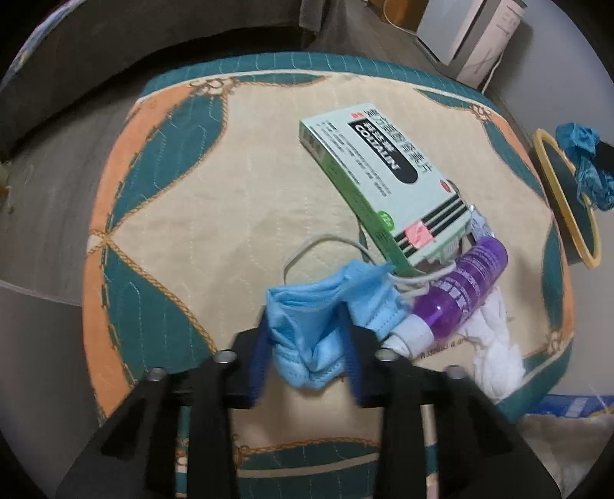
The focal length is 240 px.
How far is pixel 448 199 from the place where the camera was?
14.1cm

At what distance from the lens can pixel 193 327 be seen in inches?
4.77

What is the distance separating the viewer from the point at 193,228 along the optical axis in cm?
13.9

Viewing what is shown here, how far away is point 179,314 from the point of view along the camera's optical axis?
0.122 metres

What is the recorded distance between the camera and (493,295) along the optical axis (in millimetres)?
142

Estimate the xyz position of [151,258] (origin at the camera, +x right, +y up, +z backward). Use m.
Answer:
(-0.101, -0.003, -0.129)

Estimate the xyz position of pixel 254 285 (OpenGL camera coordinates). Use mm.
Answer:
(-31, -18, -133)

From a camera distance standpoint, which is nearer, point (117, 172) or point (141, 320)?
point (141, 320)

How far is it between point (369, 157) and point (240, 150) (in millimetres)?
93

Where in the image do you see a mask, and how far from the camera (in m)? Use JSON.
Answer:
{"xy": [318, 318], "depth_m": 0.105}

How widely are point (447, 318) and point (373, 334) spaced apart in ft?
0.181

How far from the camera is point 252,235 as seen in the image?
14.2 centimetres

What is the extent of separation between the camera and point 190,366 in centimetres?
11.4

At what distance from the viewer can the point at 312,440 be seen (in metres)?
0.108

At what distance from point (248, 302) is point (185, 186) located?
0.093 meters

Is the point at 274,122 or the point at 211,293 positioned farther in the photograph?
the point at 274,122

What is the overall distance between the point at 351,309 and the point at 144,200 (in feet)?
0.516

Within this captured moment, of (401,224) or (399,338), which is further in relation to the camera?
(401,224)
